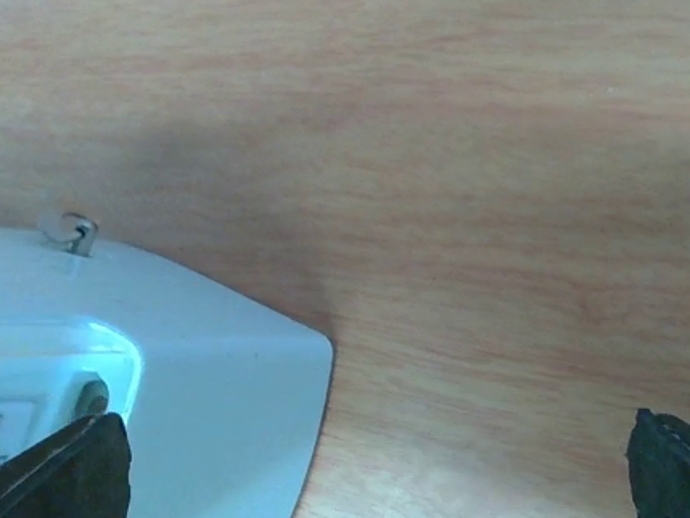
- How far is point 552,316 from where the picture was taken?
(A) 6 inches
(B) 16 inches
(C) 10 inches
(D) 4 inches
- (A) 6 inches
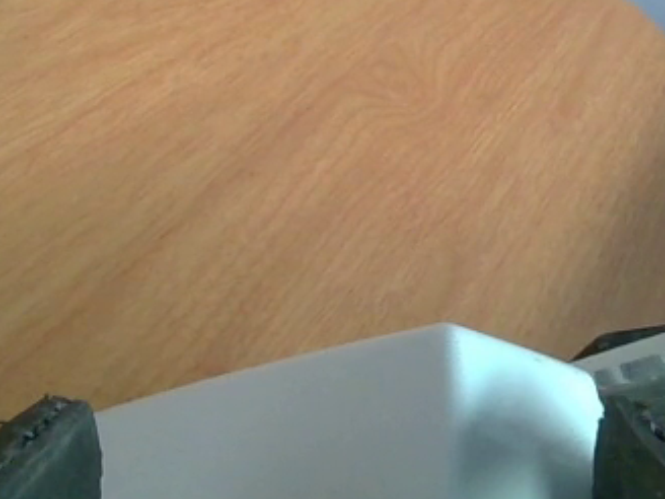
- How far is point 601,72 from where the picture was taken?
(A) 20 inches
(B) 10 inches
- (A) 20 inches
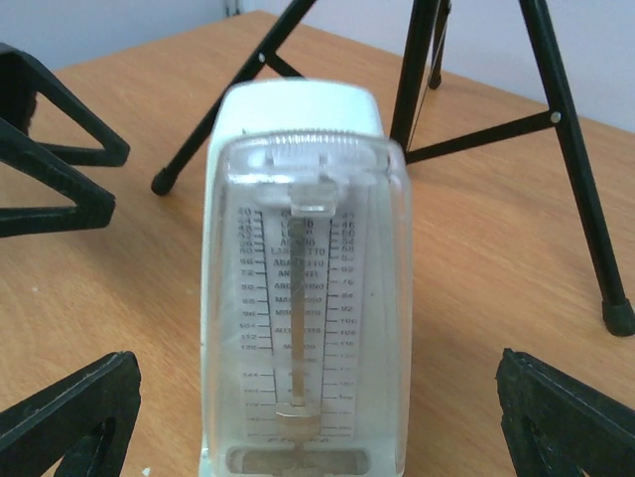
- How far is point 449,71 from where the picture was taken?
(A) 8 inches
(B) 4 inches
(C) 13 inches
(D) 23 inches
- (D) 23 inches
